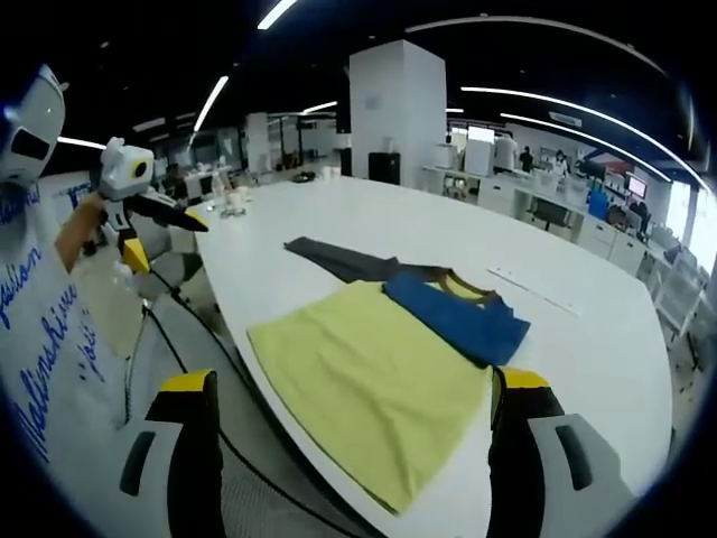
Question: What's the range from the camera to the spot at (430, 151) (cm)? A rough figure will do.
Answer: 284 centimeters

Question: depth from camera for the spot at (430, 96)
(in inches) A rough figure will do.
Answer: 97 inches

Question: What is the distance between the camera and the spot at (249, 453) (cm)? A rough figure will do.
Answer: 22 centimeters

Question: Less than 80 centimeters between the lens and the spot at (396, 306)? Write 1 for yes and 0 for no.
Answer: 1

